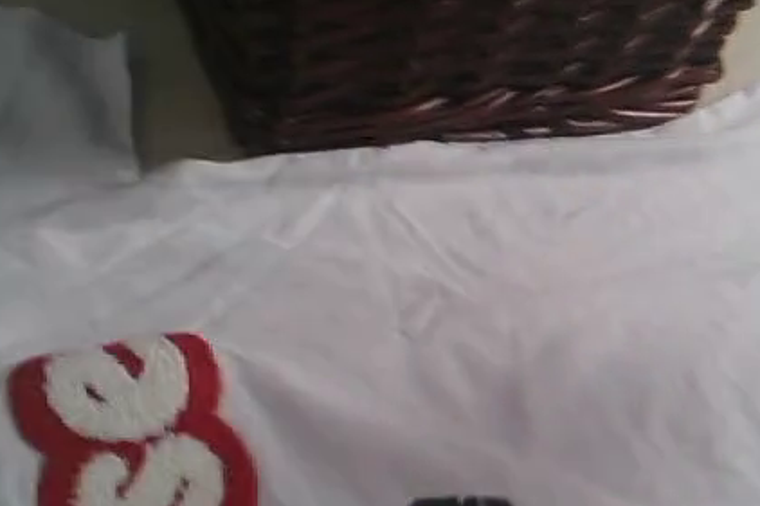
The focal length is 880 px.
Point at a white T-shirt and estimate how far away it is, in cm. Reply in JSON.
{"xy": [681, 339], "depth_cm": 40.2}
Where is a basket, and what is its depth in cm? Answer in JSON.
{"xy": [337, 42], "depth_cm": 35.1}
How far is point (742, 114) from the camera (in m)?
0.531
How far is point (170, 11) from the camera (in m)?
0.463
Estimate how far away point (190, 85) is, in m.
0.432
